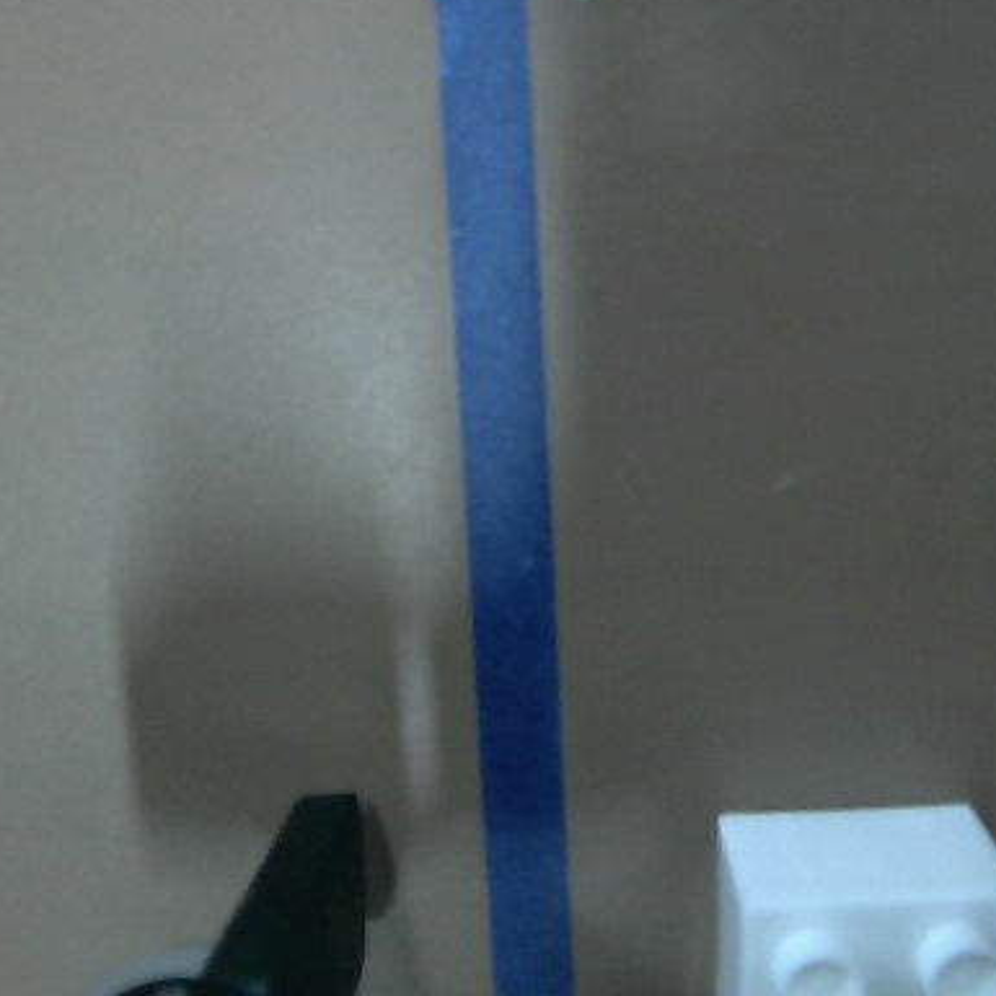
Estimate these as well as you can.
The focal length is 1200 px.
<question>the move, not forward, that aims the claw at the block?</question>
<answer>Right: 1.2 cm, down: 0.0 cm</answer>
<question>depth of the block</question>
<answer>About 13.8 cm</answer>
